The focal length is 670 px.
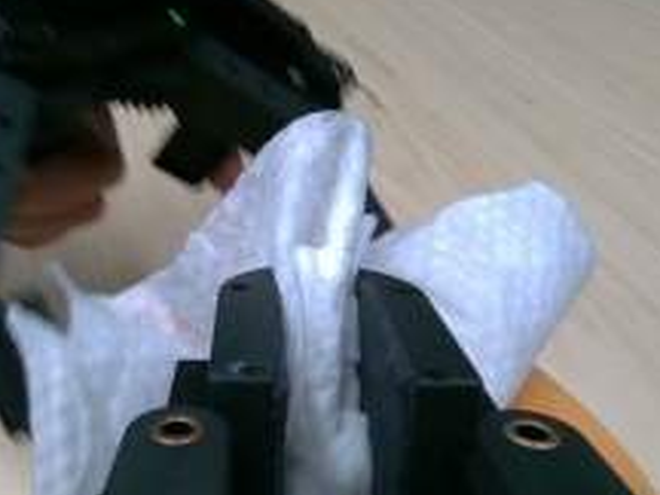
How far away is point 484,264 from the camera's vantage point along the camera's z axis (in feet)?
0.35

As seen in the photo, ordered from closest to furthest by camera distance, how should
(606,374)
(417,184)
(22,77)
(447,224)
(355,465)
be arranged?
(355,465) → (447,224) → (22,77) → (606,374) → (417,184)

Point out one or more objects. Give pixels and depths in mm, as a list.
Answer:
- wipe [502,261]: 106 mm

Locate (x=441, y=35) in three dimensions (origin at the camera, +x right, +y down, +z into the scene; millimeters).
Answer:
(72, -140, 457)

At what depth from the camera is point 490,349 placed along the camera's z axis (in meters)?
0.11

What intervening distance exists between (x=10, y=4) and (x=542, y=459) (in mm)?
137

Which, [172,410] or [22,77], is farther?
[22,77]

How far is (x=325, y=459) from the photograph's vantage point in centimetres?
8.5

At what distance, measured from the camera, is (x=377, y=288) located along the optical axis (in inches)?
3.71

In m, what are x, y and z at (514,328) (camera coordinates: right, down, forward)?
(0.029, 0.013, 0.108)

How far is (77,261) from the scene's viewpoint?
28.3cm

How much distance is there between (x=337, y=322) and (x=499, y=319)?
0.03 m

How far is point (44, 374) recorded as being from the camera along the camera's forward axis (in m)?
0.09

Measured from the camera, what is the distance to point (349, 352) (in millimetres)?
94

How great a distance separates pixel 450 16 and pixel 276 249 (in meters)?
0.41

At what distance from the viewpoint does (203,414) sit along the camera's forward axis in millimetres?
67

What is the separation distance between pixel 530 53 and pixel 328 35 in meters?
0.13

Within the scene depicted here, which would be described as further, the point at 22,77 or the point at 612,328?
the point at 612,328
